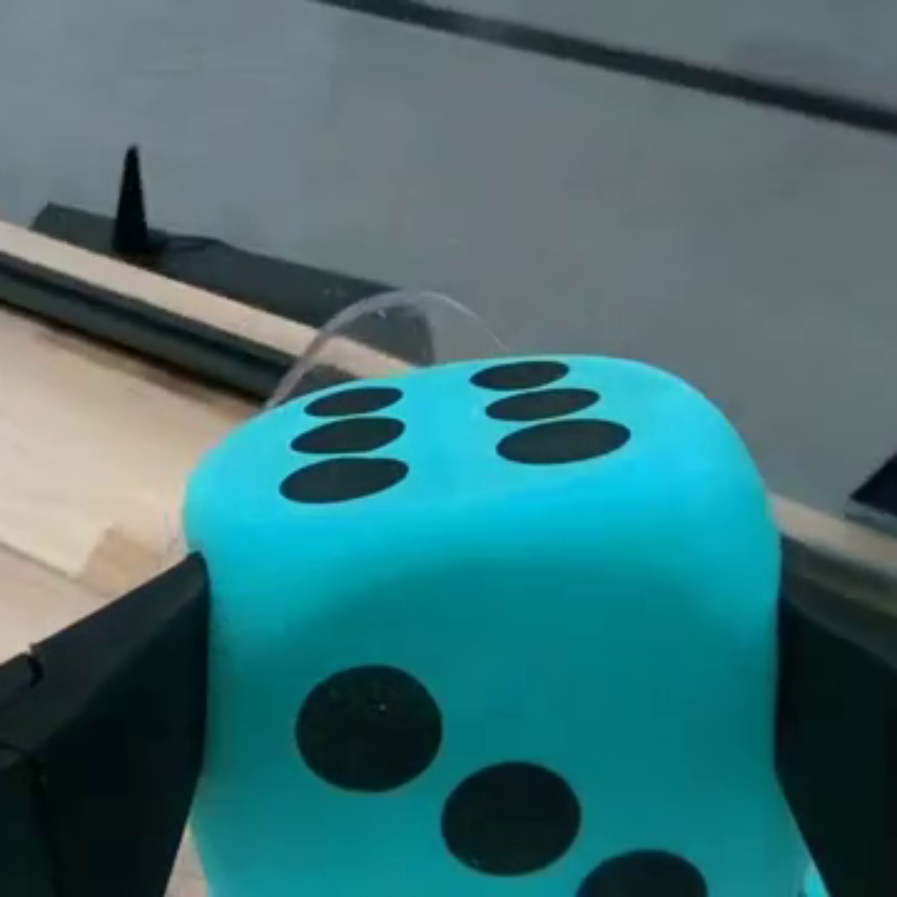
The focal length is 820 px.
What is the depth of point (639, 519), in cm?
8.9
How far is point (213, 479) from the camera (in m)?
0.110
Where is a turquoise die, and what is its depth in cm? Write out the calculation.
Position in the image: (482, 531)
Edges: (209, 641), (774, 623)
Apparent span = sqrt((774 - 209)**2 + (641 - 623)**2) = 565 px
Physical span ~ 6.4 cm
Distance from the camera = focal length * physical span / apparent span = 820 * 6.4 / 565 = 9.3 cm
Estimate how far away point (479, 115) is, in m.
1.665
